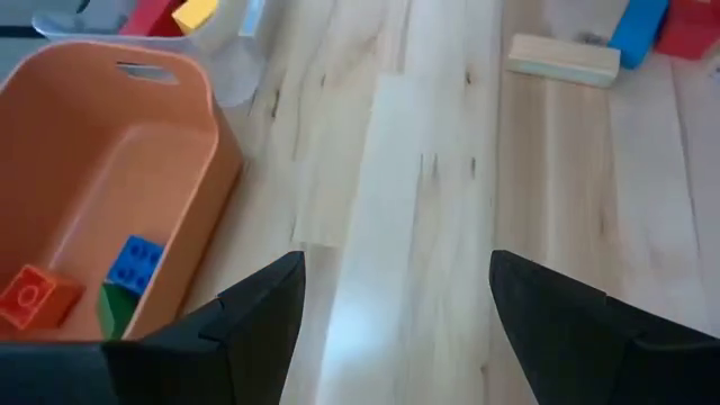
Q1. The green block at (116,299) - right of the hand or not?
A1. no

Q2. in gripper frame, up/down to the orange block at (41,294)? Reply in plain English.
A2. 8.1 centimeters down relative to the gripper axis.

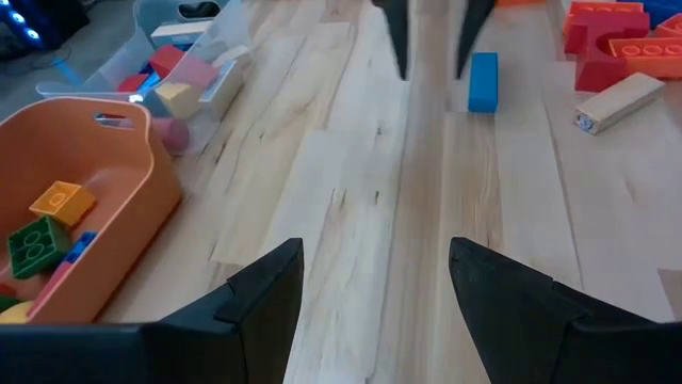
Q3. The green block at (38,243) - right of the hand or not?
A3. no

